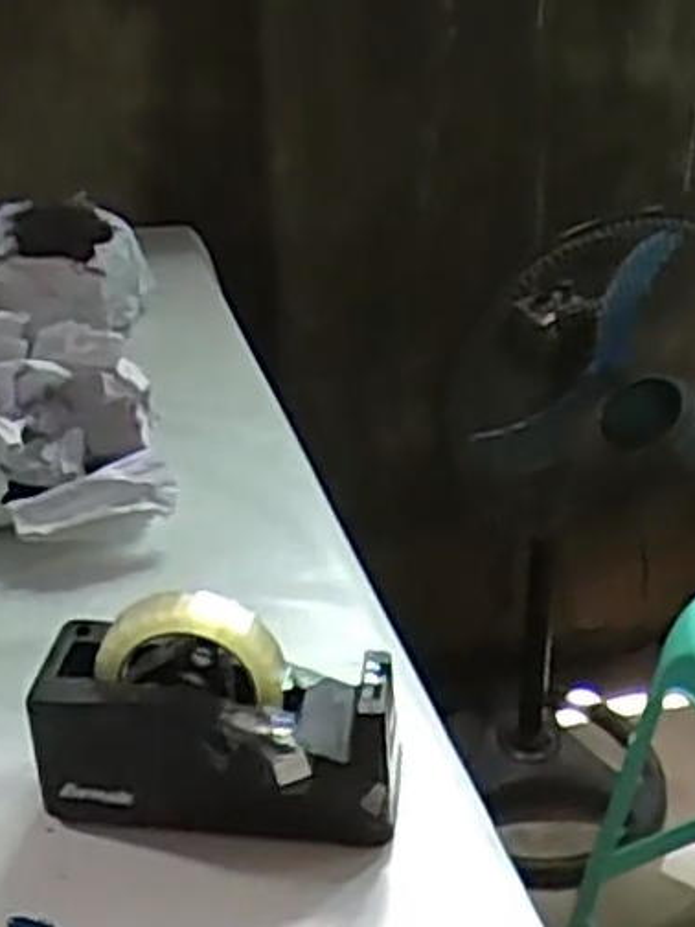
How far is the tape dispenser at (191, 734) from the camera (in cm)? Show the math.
Edges: (26, 698), (396, 728)
True size ≈ 20.9 cm
Size in pixels = √((396 − 26)² + (728 − 698)²) = 371 px
Focal length ≈ 1180 px
Depth = focal length × true size / size in pixels = 1180 × 20.9 / 371 = 66.5 cm
